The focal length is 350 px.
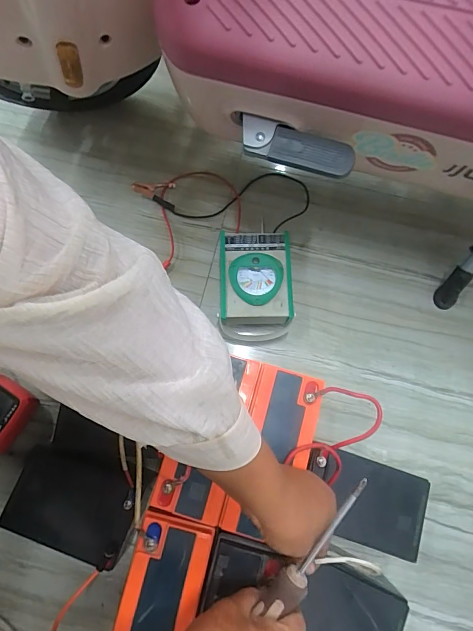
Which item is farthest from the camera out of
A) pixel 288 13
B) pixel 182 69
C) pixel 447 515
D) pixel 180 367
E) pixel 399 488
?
pixel 447 515

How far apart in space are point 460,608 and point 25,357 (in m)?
0.669

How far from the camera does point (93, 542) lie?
0.425 metres

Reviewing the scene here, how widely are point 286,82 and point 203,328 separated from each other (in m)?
0.282

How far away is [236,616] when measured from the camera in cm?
28.9

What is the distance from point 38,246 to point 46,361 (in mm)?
58

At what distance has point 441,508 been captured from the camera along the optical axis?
53.8 cm

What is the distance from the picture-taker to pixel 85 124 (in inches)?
28.35

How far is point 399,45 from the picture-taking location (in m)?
0.336

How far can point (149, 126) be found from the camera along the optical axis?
70.3 cm

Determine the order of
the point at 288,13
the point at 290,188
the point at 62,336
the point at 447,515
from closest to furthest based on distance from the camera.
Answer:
the point at 62,336
the point at 288,13
the point at 447,515
the point at 290,188

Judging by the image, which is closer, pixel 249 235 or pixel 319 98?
pixel 319 98

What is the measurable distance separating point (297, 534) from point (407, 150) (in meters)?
0.412

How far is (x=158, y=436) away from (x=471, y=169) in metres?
0.439

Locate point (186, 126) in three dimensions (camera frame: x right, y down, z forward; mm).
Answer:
(-97, -370, 696)

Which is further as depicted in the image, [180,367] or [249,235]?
[249,235]

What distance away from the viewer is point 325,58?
1.110 ft

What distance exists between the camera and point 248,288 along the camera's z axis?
0.553 m

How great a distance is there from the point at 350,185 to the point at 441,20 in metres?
0.358

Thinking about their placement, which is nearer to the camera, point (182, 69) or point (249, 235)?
point (182, 69)

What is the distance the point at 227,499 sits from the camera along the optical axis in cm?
37.2

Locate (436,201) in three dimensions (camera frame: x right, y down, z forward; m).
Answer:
(0.377, -0.215, 0.669)

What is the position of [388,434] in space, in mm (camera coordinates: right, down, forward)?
(242, 189, 563)
